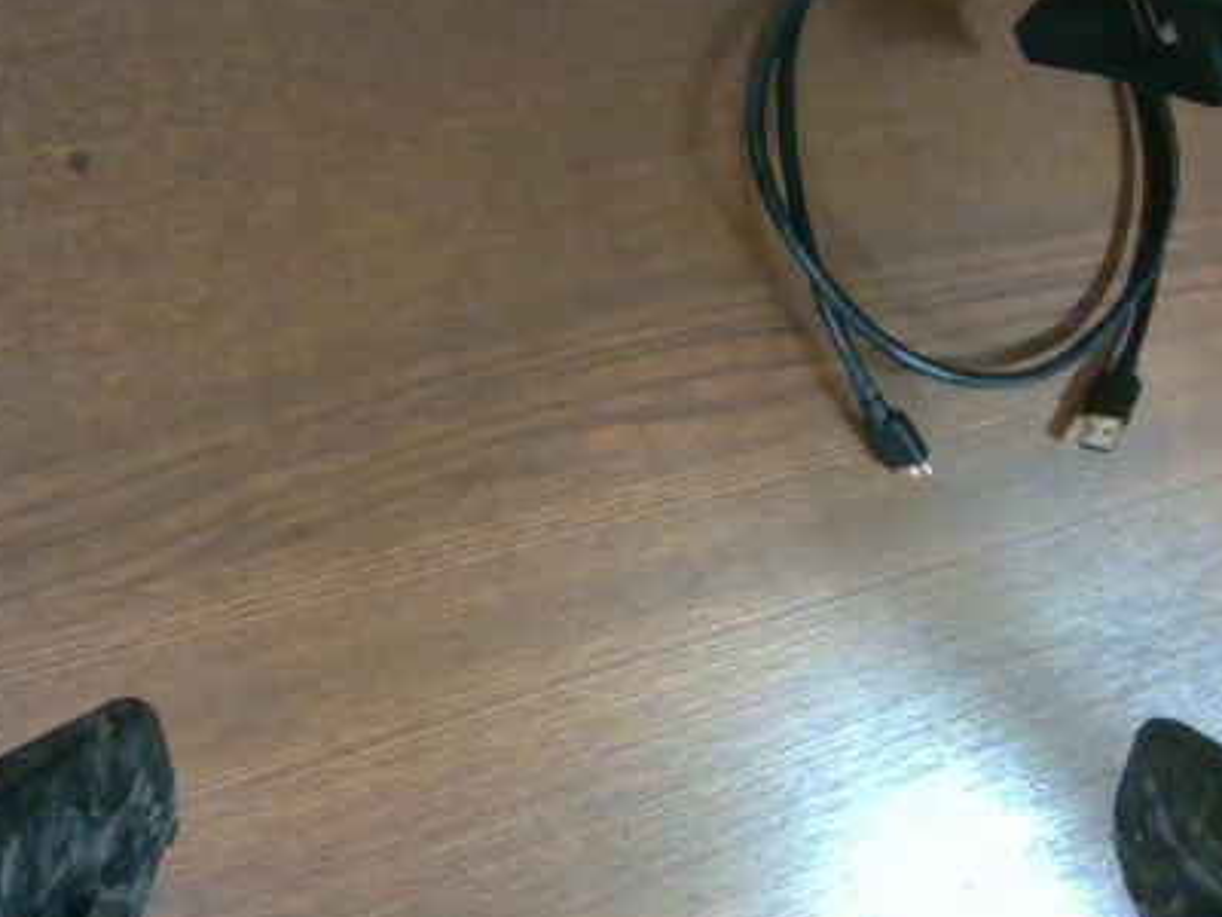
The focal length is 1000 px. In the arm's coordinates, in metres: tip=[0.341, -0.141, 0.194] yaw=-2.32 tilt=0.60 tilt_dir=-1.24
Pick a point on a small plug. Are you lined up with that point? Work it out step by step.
Small plug: at (1113, 392)
Where the gripper would land, going straight down: (442, 571)
Gap right in the image ≈ 0.243 m
Gap up in the image ≈ 0.061 m
Image right, in the arm's axes = (cos(yaw), sin(yaw)) = (cos(-2.32), sin(-2.32)) = (-0.681, -0.732)
Image up, in the arm's axes = (-sin(yaw), cos(yaw)) = (0.732, -0.681)
Move = gap right · image right + gap up · image up = 0.243 · (-0.681, -0.732) + 0.061 · (0.732, -0.681) = (-0.121, -0.219) m
Target = tip + move = (0.341, -0.141) + (-0.121, -0.219) = (0.220, -0.360) m
Length of the move = √((-0.121)² + (-0.219)²) = 0.250 m
Lined up (within 0.02 m)? 0.250 ≥ 0.02, so no
